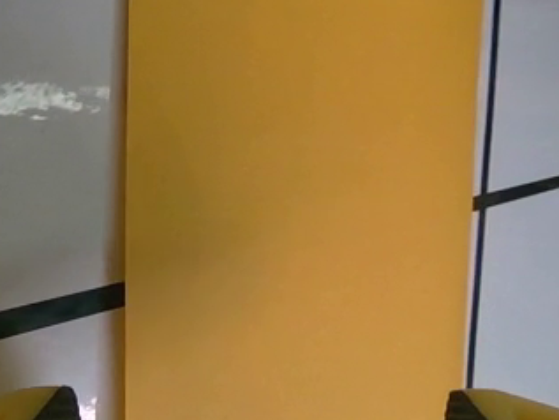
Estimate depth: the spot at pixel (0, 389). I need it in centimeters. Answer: Estimated at 9.6 cm.
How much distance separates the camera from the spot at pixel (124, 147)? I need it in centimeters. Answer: 10.3 cm from the camera.
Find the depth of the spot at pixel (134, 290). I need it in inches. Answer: The spot at pixel (134, 290) sits about 4.3 in away.
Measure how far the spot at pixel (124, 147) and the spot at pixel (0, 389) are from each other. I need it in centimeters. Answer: roughly 3.8 cm
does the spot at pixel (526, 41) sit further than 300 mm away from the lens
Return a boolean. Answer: False
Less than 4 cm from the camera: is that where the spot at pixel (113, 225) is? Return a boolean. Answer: False
